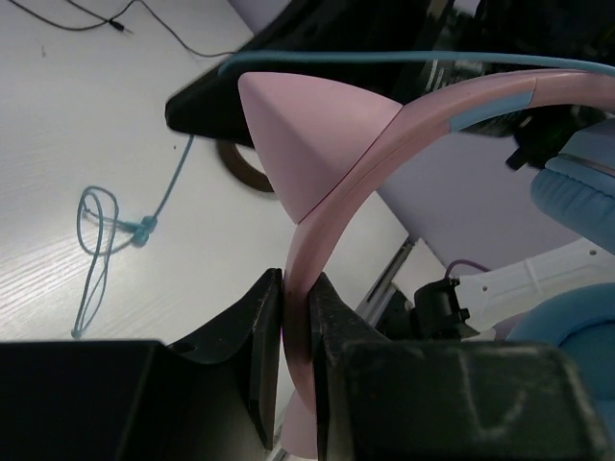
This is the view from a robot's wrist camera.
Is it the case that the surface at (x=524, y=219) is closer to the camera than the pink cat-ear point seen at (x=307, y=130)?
No
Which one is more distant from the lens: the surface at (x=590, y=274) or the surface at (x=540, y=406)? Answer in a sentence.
Of the surface at (x=590, y=274) and the surface at (x=540, y=406), the camera is farther from the surface at (x=590, y=274).
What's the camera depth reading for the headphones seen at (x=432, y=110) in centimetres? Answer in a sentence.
The distance between the camera and the headphones seen at (x=432, y=110) comes out to 10.9 cm.
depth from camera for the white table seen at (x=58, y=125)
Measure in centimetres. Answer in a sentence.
The distance between the camera and the white table seen at (x=58, y=125) comes out to 41.2 cm.
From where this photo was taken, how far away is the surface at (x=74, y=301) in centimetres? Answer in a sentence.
The camera is separated from the surface at (x=74, y=301) by 34.2 cm.
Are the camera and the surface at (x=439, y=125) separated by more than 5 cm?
Yes
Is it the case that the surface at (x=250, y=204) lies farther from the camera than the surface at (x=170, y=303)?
Yes
